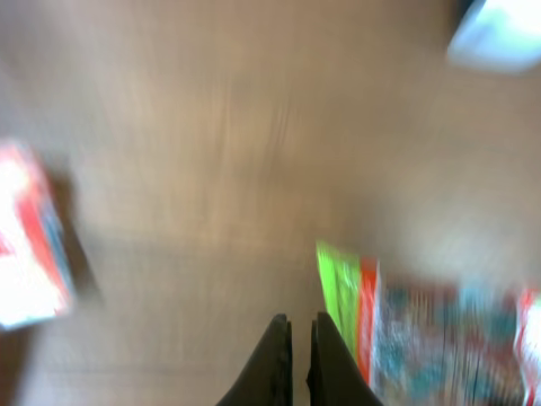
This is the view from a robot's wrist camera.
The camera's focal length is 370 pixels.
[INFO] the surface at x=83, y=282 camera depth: 21.8 cm
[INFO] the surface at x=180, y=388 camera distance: 22.6 cm
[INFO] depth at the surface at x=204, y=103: 23.6 cm
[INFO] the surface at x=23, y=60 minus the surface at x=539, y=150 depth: -7.6 cm
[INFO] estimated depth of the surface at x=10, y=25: 21.7 cm
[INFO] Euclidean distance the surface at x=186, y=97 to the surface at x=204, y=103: 1.1 cm
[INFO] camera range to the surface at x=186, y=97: 23.5 cm
